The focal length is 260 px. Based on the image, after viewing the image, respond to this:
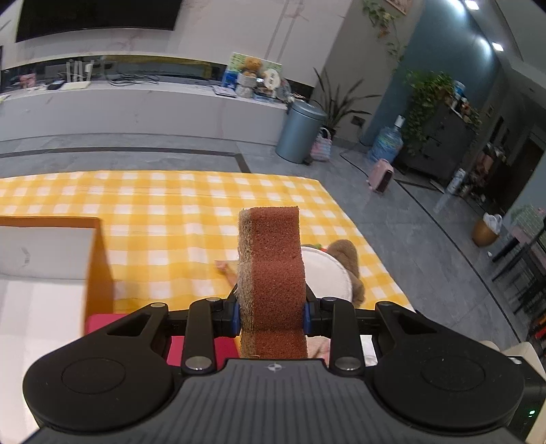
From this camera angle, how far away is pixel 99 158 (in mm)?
1080

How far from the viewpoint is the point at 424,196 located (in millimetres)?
2299

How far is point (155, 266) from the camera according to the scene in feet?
1.13

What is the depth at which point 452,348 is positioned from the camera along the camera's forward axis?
0.06 metres

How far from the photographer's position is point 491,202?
3.56 meters

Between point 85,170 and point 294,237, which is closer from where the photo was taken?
point 294,237

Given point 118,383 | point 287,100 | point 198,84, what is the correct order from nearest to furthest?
1. point 118,383
2. point 198,84
3. point 287,100

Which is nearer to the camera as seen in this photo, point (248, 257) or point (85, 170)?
point (248, 257)

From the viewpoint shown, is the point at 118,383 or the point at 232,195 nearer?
the point at 118,383

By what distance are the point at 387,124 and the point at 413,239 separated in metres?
1.39

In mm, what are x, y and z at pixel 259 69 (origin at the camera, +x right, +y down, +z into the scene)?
(-108, -1108, 1523)

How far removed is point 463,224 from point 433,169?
0.75 meters

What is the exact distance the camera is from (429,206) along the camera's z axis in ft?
6.98

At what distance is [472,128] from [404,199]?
67.23 inches

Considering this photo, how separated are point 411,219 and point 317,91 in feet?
4.12

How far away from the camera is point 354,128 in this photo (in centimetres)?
224.7

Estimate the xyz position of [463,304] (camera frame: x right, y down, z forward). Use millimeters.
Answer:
(1155, 454, 1214)

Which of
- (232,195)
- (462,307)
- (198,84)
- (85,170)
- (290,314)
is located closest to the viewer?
(290,314)

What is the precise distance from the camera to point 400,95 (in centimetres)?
205.0

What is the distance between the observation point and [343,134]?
225.9 cm

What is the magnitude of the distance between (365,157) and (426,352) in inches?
102.86

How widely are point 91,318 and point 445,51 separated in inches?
124.50

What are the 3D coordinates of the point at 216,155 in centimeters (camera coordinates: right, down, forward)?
(-34.7, -44.1, 145.0)
